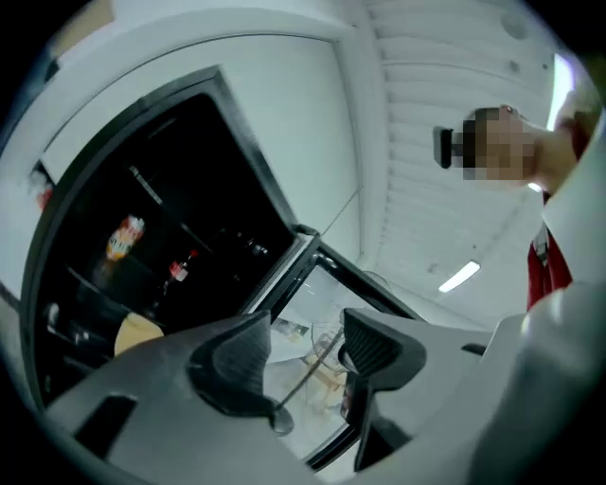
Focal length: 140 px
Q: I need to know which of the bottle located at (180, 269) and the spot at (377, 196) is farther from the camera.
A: The spot at (377, 196).
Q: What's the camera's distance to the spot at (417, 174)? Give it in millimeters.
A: 1631 mm.
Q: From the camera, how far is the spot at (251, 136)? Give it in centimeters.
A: 19 cm.
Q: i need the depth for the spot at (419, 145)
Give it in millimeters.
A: 1318 mm.
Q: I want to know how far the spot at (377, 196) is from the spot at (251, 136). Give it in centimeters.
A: 237 cm.
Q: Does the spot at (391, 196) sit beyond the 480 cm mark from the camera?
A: No.
